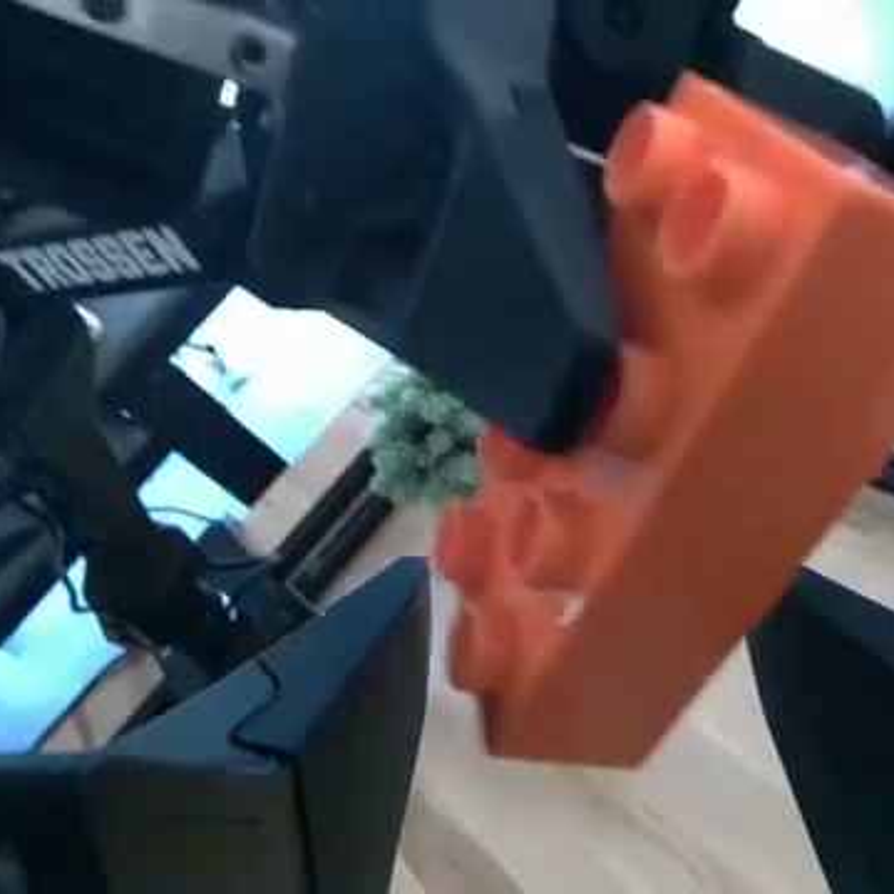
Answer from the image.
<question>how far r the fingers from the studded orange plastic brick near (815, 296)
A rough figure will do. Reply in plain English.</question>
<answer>The studded orange plastic brick near (815, 296) lies roughly 2 inches from the fingertips.</answer>
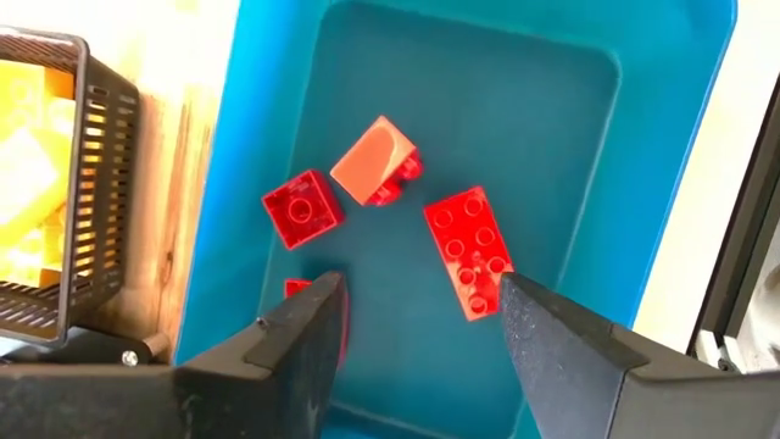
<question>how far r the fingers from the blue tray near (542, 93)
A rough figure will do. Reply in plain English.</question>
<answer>The blue tray near (542, 93) lies roughly 6 inches from the fingertips.</answer>
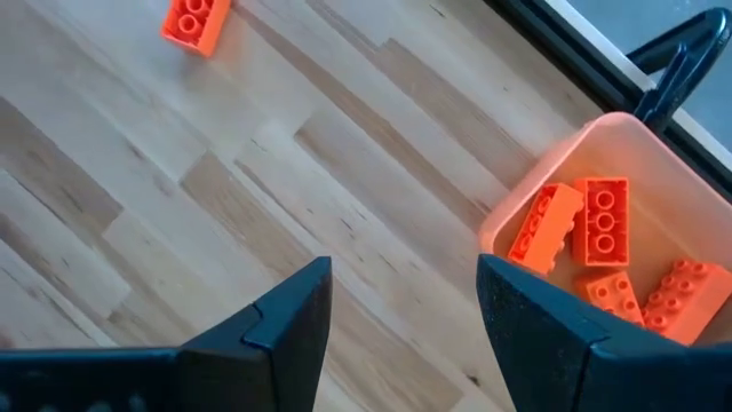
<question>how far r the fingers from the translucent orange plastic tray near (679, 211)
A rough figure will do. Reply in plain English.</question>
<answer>The translucent orange plastic tray near (679, 211) lies roughly 10 inches from the fingertips.</answer>
